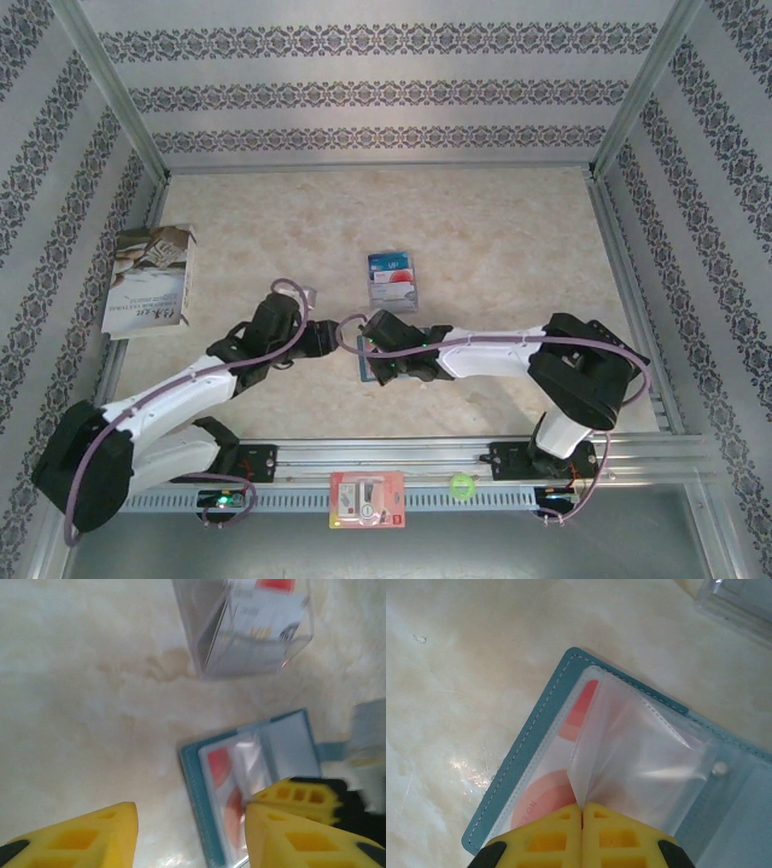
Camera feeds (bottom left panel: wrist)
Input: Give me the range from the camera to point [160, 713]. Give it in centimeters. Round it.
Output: About 18cm
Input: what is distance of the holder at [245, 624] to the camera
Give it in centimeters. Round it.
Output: About 19cm
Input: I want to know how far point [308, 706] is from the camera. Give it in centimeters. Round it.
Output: About 29cm
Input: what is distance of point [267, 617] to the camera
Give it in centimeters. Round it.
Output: About 20cm
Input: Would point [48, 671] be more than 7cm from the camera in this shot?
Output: Yes
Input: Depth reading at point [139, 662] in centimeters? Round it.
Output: About 18cm
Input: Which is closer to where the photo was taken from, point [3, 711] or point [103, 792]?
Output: Point [3, 711]
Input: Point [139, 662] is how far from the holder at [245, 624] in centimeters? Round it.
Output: About 8cm
